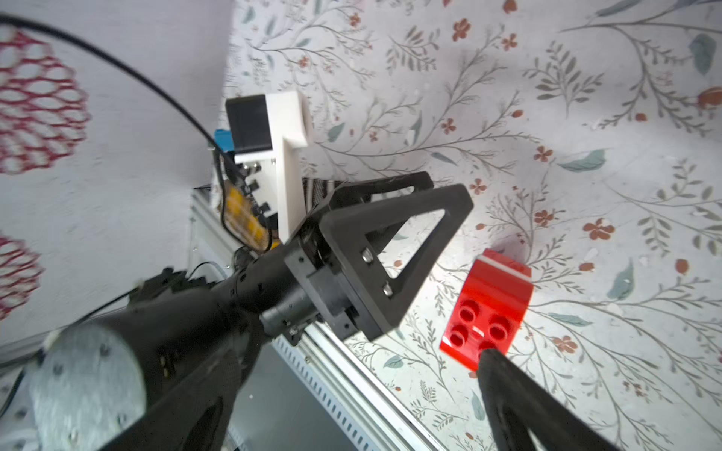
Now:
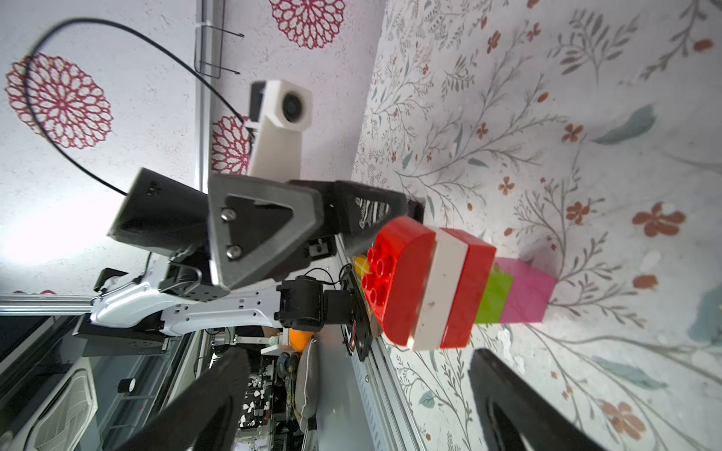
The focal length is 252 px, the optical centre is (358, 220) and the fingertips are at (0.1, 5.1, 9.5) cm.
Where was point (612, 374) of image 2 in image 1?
[560, 321]
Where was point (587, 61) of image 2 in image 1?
[560, 95]
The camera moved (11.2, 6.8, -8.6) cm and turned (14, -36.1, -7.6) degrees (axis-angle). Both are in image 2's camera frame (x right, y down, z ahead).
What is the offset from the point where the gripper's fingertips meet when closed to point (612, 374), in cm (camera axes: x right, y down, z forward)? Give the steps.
Same point in image 1: (560, 321)
Lens distortion: small
Without the rotation = (560, 321) rotated by (-14, 36.1, 7.6) degrees = (1607, 984)
Disparity in x = 1607 − 612 = 995 px
Pixels from centre = 1607 − 358 = 1249 px
Depth = (focal length × move right − pixels from centre × move ahead) / disparity = (252 × 11.2 − 1249 × (-8.6)) / 995 = (2822.4 − (-10741.4)) / 995 = 13563.8 / 995 = 13.6 cm
Right of the camera ≈ 13.7 cm
Down from the camera ≈ 7.7 cm
From the fingertips = (right, down, depth) − fingertips = (13.7, 7.7, 13.6) − (0.1, 5.1, 9.5) = (13.6, 2.6, 4.1) cm
Would the fingertips close on that exact spot? no
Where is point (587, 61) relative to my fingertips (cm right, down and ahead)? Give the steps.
Same point in image 1: (560, 95)
Lens distortion: small
Without the rotation = (560, 95) rotated by (-14, 36.1, 7.6) degrees = (1193, 109)
Disparity in x = 1193 − 587 = 606 px
Pixels from centre = 1193 − 358 = 835 px
Depth = (focal length × move right − pixels from centre × move ahead) / disparity = (252 × 11.2 − 835 × (-8.6)) / 606 = (2822.4 − (-7181)) / 606 = 10003.4 / 606 = 16.5 cm
Right of the camera ≈ 15.1 cm
Down from the camera ≈ -9.8 cm
From the fingertips = (right, down, depth) − fingertips = (15.1, -9.8, 16.5) − (0.1, 5.1, 9.5) = (15.0, -14.9, 7.0) cm
Would the fingertips close on that exact spot? no
